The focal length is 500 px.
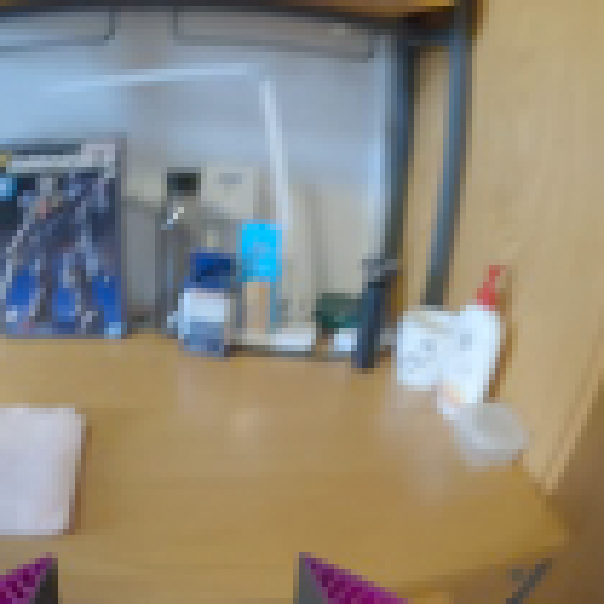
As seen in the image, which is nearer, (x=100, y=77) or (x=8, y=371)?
(x=8, y=371)

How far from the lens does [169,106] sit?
79.6 cm

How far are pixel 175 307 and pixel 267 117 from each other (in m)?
0.372

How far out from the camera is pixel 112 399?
589 millimetres

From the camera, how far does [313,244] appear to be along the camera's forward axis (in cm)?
94.8

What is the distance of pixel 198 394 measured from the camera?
634 mm

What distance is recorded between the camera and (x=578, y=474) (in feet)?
1.690

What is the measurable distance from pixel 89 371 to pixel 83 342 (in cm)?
9.5

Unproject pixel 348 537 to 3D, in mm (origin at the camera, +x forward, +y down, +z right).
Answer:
(437, 216, 53)

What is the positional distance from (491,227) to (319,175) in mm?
353

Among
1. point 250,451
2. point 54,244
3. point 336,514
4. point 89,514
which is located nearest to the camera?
point 89,514

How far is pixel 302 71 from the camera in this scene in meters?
0.826

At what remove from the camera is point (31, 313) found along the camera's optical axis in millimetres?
687

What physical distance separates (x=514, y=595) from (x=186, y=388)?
1.659 ft

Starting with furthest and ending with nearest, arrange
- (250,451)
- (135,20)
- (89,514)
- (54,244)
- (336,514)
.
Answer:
1. (135,20)
2. (54,244)
3. (250,451)
4. (336,514)
5. (89,514)

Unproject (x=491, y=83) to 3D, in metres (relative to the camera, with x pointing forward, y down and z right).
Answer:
(0.626, -0.309, 0.287)

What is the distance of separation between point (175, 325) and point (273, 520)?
0.396 m

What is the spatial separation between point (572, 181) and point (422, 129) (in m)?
0.376

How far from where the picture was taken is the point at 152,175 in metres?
0.824

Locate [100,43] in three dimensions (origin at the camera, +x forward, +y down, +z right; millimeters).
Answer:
(722, -451, -304)

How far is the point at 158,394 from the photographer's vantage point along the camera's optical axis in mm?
619

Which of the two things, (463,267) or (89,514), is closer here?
(89,514)

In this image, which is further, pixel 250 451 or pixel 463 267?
pixel 463 267
